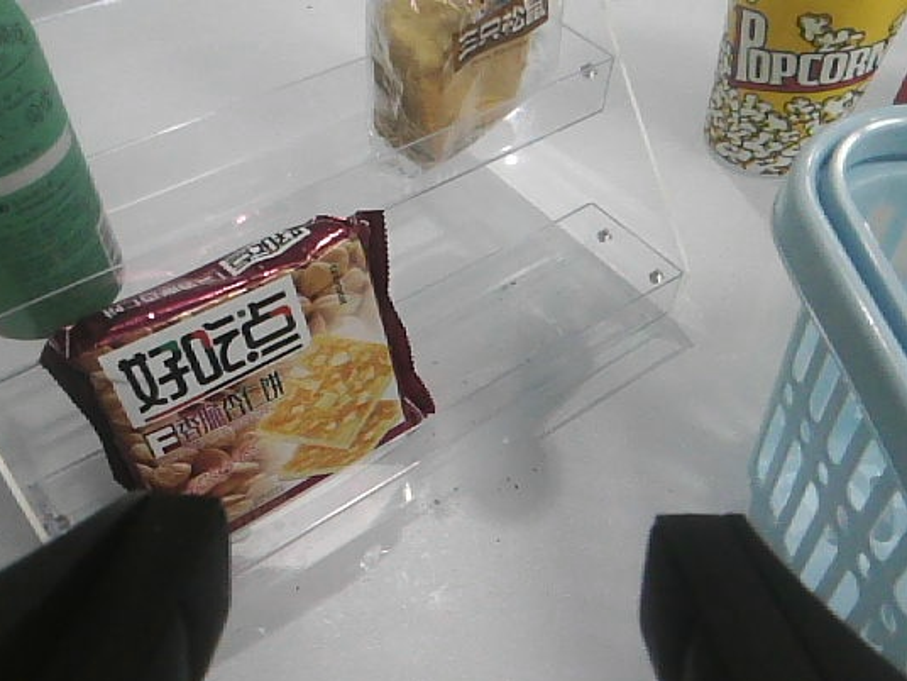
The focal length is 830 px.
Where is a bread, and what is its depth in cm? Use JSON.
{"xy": [452, 63], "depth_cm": 37.5}
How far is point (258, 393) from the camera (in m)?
0.350
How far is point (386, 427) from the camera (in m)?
0.409
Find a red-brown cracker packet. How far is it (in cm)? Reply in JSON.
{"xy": [246, 382], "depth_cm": 34.4}
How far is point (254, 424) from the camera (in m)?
0.357
